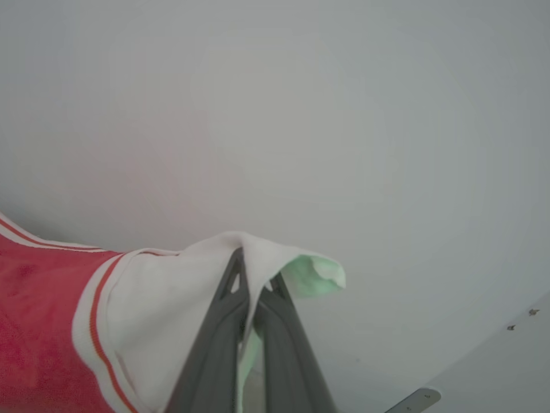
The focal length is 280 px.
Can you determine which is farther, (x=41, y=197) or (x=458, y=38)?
(x=41, y=197)

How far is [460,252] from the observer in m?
0.355

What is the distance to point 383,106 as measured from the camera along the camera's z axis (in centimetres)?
28.2

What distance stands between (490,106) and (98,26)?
0.382 meters

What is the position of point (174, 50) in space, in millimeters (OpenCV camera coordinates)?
(-98, -152, 267)

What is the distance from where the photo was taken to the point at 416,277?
376mm

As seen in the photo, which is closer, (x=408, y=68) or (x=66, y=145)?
(x=408, y=68)

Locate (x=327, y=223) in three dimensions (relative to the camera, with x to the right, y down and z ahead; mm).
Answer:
(61, 20, 343)

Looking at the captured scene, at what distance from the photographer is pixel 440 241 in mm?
351

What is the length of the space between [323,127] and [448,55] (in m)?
0.121

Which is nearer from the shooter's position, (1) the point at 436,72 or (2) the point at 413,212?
(1) the point at 436,72

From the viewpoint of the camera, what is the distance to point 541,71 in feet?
0.881

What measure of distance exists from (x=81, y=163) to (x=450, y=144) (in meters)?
0.412

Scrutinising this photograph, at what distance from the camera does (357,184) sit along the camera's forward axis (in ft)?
1.044

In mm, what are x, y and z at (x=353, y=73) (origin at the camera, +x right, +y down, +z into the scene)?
(72, -123, 270)

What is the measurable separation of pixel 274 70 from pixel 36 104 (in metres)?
0.275

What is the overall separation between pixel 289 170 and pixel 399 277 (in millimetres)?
203

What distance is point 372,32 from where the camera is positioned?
256 mm

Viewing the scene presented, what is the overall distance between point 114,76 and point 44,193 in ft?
0.695

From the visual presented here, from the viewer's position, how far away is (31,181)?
0.351 meters

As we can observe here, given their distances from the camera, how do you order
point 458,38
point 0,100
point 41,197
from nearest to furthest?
point 458,38
point 0,100
point 41,197

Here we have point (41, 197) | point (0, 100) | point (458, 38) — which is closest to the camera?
point (458, 38)

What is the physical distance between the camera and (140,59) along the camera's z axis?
27.1cm
